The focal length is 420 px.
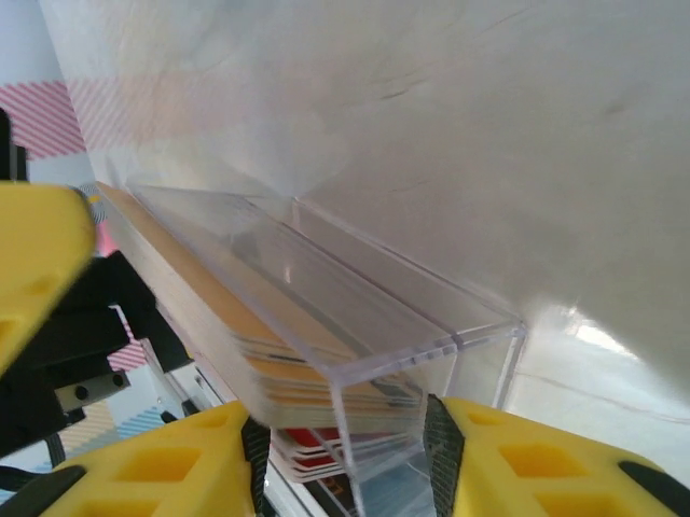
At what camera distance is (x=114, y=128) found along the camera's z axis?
370mm

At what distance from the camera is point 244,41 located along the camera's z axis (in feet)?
0.554

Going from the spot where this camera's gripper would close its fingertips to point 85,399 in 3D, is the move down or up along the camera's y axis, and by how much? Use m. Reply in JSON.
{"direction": "down", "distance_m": 0.022}

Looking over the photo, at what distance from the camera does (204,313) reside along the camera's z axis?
0.271ft

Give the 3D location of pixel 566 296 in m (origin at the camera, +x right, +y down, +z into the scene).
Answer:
(0.053, 0.009, 0.099)

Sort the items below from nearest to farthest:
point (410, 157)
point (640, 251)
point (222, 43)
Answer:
point (640, 251) → point (410, 157) → point (222, 43)

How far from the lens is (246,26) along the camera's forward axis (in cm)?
16.4

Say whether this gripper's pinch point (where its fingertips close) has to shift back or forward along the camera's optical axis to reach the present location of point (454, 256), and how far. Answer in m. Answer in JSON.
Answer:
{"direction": "forward", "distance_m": 0.029}

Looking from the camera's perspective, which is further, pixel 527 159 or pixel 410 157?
pixel 410 157

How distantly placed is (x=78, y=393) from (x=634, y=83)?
0.673 ft

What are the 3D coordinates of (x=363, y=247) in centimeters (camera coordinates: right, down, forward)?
(0.8, -0.5, 14.9)

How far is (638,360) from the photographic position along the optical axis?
9.1 cm

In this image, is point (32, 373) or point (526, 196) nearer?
point (526, 196)

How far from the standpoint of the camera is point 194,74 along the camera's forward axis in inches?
8.37

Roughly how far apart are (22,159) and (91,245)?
0.123m

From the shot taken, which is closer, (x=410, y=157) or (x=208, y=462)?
(x=208, y=462)

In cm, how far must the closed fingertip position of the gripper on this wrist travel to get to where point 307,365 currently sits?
2.6

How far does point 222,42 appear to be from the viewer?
0.182m

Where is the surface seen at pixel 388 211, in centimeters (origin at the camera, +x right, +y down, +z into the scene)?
(1.6, -1.6, 13.6)

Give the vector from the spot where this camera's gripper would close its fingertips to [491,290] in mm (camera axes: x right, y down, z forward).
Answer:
(40, -27, 22)

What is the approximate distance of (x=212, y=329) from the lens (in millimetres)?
80

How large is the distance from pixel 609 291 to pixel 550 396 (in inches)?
1.42

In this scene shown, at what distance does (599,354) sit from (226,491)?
8.5cm

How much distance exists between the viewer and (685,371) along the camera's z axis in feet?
0.277

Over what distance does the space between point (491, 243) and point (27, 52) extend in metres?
0.610

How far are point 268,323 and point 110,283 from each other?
151mm

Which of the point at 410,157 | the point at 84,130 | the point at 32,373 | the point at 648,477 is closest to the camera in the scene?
the point at 648,477
